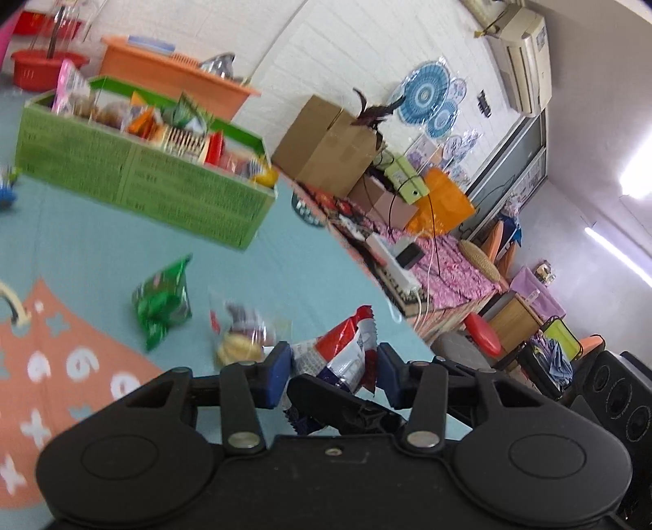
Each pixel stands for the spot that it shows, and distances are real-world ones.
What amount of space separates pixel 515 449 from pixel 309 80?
911mm

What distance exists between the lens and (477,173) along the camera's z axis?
71.25 inches

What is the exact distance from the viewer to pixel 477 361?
3.394ft

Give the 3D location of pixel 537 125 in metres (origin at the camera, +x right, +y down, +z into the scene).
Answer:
(1.611, -1.221, 1.778)

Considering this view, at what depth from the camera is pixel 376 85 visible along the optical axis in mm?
865

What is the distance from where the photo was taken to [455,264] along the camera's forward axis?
4.530 ft

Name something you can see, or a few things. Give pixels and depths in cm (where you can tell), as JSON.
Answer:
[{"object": "teal tablecloth", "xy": [102, 261], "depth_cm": 17.1}, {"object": "clear-wrapped biscuit pack", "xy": [240, 338]}]

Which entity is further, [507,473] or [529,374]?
[529,374]

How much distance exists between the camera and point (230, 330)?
0.172 metres

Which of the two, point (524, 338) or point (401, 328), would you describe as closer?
point (401, 328)

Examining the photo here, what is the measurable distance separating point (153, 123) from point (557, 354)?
7.382 ft

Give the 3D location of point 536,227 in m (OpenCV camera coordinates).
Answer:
(2.377, -0.610, 2.970)

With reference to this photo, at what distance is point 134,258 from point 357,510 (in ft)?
0.737

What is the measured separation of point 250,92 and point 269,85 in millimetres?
322

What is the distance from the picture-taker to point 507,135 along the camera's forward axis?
1.665 metres

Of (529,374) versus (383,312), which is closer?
(383,312)

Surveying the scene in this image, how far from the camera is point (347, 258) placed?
16.83 inches

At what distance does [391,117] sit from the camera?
1.024 metres
